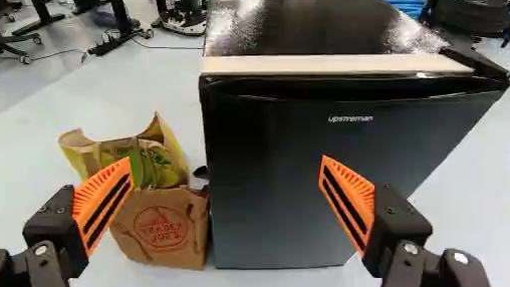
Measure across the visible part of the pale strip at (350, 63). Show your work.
Actual size ≈ 41.1 cm
Edge pixels: (201, 65), (461, 63)
Apparent size = √((461 - 201)² + (65 - 63)²) = 260 px
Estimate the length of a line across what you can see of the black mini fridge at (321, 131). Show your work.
Actual size ≈ 44.2 cm
Edge pixels: (204, 131), (468, 131)
Apparent size = 468 - 204 = 264 px
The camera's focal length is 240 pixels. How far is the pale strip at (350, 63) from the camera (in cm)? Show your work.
Distance from the camera = focal length × actual size / apparent size = 240 × 41.1 / 260 = 37.9 cm
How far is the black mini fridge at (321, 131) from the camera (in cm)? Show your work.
Distance from the camera = focal length × actual size / apparent size = 240 × 44.2 / 264 = 40.2 cm
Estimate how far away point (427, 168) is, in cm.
46.2
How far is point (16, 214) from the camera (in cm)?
95.8
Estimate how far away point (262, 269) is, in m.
0.83
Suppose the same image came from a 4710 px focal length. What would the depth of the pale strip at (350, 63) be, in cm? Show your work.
Distance from the camera = focal length × actual size / apparent size = 4710 × 41.1 / 260 = 744.5 cm
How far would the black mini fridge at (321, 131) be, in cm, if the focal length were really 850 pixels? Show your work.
Distance from the camera = focal length × actual size / apparent size = 850 × 44.2 / 264 = 142.3 cm
